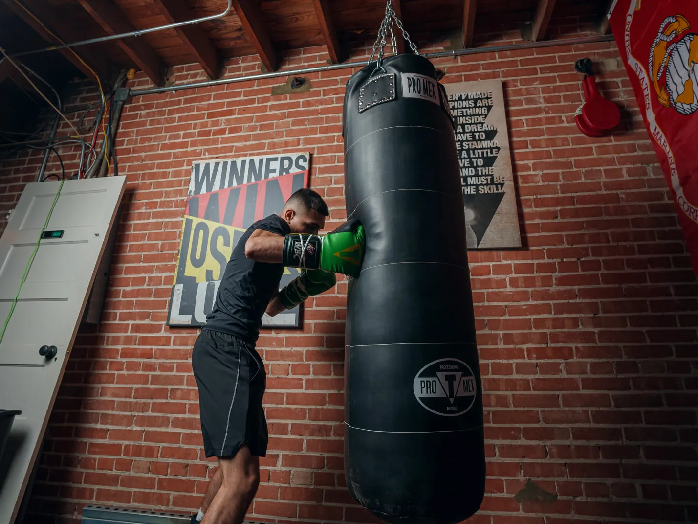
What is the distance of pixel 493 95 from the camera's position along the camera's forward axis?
2.49 meters

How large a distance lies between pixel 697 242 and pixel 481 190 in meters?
1.11

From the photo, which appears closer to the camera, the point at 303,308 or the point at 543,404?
the point at 543,404

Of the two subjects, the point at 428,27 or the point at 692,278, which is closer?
the point at 692,278

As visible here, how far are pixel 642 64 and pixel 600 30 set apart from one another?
76 centimetres

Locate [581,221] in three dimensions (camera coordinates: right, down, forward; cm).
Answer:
(142, -25, 223)

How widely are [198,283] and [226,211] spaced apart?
53cm

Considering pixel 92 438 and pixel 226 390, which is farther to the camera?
pixel 92 438

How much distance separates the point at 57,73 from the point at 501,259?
3.96 m

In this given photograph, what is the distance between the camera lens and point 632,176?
7.40 ft

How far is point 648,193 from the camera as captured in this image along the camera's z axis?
7.28ft

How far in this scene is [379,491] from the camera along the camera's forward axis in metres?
1.09

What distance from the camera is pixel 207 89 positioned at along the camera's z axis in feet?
9.85

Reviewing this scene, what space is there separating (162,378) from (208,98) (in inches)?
84.2

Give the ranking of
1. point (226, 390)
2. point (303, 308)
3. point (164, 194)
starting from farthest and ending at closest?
1. point (164, 194)
2. point (303, 308)
3. point (226, 390)

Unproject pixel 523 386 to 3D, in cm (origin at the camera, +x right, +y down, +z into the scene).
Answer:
(97, 69, 204)

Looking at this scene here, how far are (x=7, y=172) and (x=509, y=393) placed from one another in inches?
166

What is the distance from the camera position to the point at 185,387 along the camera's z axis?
2388 millimetres

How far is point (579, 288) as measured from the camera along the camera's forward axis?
213 centimetres

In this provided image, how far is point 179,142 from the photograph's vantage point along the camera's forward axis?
2.92 meters

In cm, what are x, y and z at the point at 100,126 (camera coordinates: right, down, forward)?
(-205, -112, 310)

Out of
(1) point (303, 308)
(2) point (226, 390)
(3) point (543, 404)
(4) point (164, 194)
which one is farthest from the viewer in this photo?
(4) point (164, 194)

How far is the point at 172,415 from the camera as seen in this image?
7.72 feet
